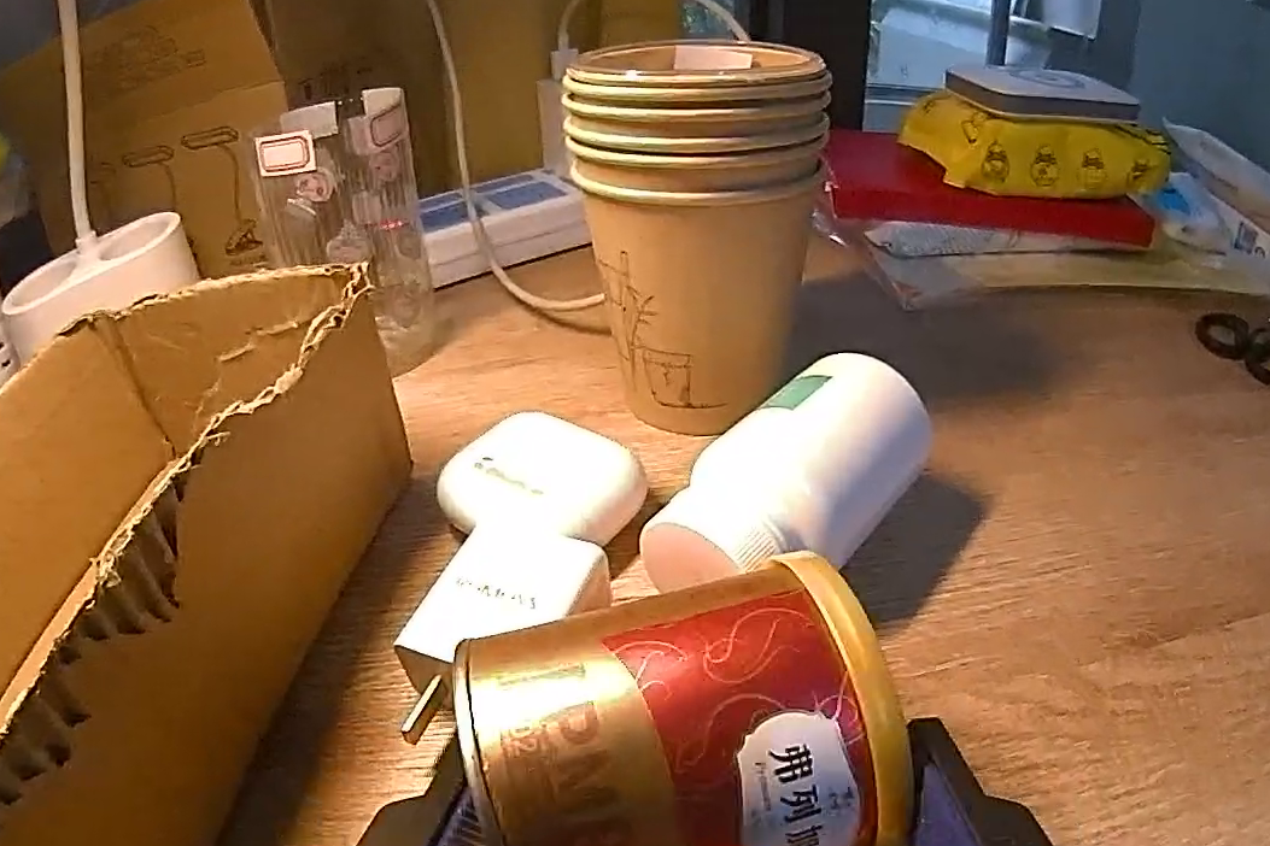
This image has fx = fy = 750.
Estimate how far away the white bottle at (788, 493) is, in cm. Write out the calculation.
Actual size ≈ 4.1 cm
Opposite edges: (734, 426), (846, 565)
Apparent size = √((846 − 734)² + (565 − 426)²) = 179 px
Depth = focal length × actual size ÷ apparent size = 750 × 4.1 ÷ 179 = 17.2 cm
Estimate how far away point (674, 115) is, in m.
0.155
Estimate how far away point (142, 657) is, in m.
0.101
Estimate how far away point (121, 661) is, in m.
0.095
